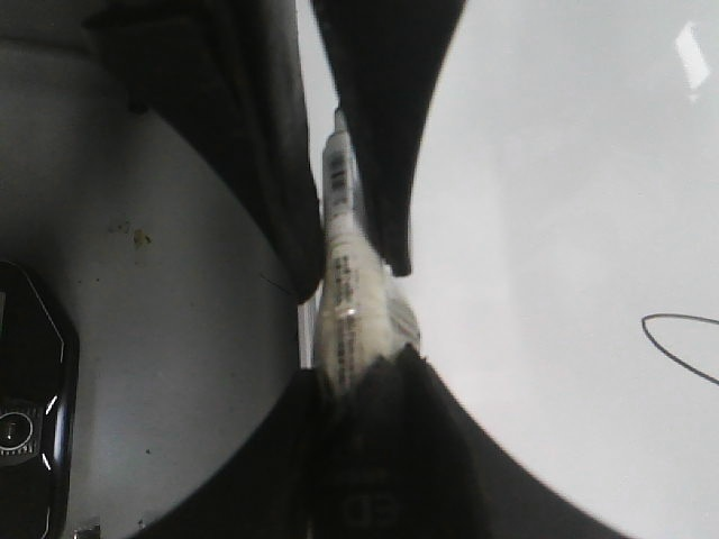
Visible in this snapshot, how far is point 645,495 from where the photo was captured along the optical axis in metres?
0.284

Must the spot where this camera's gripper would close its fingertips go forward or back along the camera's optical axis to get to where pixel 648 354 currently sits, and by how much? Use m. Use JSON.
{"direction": "forward", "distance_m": 0.180}

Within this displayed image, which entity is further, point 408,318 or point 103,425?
point 103,425

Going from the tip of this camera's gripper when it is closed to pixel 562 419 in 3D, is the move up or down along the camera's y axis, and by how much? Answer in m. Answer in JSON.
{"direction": "down", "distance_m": 0.060}

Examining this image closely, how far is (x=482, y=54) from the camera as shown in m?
0.399

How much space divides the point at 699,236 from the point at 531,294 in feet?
0.304

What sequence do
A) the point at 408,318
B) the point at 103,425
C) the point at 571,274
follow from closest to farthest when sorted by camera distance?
the point at 408,318 < the point at 571,274 < the point at 103,425

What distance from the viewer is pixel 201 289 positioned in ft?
3.592

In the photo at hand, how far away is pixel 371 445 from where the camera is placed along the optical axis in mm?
102

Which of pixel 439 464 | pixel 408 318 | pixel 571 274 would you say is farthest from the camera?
pixel 571 274

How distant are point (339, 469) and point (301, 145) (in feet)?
0.215

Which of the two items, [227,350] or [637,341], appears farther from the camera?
[227,350]

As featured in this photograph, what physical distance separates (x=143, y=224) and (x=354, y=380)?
107.4cm

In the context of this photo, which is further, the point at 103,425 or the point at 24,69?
the point at 24,69

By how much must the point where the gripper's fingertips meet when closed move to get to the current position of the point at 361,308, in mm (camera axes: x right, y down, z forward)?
(-2, -20, 6)

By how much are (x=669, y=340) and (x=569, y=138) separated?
134mm

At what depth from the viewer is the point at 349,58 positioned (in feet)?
0.299

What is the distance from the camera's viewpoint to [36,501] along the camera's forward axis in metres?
0.805

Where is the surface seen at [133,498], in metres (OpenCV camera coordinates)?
(-0.377, 0.409, 0.945)

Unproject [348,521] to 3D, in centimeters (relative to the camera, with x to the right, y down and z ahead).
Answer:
(-0.1, 4.5, 9.5)

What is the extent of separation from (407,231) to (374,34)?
1.97 inches

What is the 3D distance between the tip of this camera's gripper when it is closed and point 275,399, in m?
1.016

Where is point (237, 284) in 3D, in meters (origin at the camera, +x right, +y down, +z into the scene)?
(-0.240, 0.057, 1.123)

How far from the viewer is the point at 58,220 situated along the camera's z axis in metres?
1.037

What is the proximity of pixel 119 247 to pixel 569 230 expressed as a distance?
0.932 m

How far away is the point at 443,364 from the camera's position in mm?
364

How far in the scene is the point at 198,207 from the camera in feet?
3.757
